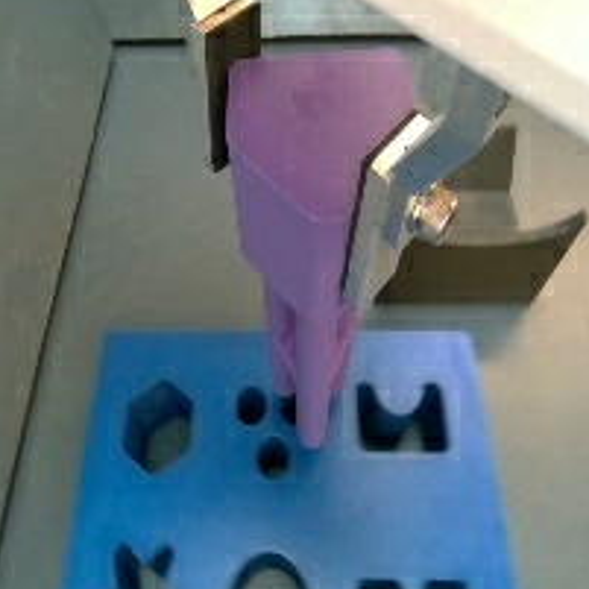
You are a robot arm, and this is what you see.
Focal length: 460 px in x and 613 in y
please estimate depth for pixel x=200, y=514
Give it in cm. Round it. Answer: ~24 cm
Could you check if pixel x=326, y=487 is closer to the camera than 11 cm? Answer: nope
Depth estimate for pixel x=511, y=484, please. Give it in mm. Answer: ~302 mm
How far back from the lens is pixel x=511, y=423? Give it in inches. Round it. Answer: ~13 in
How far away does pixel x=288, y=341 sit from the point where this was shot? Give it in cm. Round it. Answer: ~22 cm
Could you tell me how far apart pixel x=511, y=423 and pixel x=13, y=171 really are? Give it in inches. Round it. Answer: ~15 in
